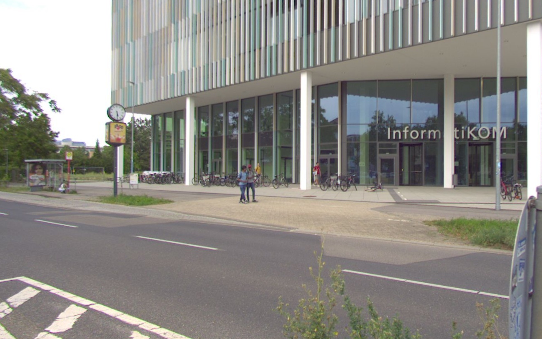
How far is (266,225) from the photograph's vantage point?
1283 centimetres

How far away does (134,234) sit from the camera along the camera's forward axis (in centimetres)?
1112

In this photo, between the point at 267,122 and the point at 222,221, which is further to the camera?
the point at 267,122

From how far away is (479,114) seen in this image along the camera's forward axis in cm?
2887

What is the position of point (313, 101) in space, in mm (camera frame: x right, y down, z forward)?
(3469, -5301, 32990)

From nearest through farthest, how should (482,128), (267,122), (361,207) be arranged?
1. (361,207)
2. (482,128)
3. (267,122)

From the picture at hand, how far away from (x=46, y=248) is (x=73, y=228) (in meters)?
4.07

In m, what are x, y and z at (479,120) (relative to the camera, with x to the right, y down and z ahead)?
(15.29, -3.47, 29.05)

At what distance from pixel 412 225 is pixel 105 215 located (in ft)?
39.9

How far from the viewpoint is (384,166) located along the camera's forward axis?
100.0ft

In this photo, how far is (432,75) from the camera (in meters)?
28.3

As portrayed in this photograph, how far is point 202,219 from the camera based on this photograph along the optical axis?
15.4 meters

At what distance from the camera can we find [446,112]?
2811cm

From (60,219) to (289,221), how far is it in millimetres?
8194

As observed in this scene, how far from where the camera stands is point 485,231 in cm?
928

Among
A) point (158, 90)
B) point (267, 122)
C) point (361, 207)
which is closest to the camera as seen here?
point (361, 207)

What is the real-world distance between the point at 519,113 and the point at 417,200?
1465cm

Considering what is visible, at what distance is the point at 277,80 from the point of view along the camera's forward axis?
3115 cm

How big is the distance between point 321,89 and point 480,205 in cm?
2023

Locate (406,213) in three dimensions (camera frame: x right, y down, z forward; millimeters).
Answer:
(4765, 1522, 14237)

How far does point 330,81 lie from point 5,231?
78.3 feet

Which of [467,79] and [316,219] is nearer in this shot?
[316,219]

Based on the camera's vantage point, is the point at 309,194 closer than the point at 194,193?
Yes
